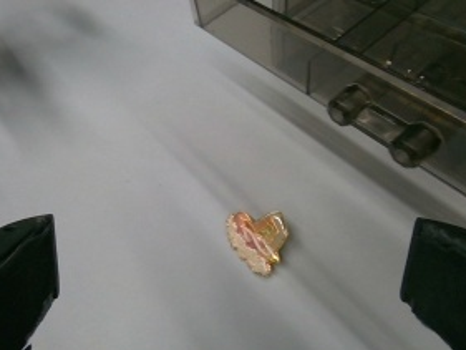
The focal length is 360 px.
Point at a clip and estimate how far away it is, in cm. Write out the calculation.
Pixel: (257, 239)
Edges: (257, 219), (257, 274)
Apparent span = 274 - 219 = 55 px
Actual span: about 2.9 cm
Distance from the camera = focal length * actual span / apparent span = 360 * 2.9 / 55 = 19.0 cm
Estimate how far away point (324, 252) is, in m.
0.18
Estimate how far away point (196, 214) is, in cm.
21.1
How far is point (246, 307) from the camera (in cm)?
18.0
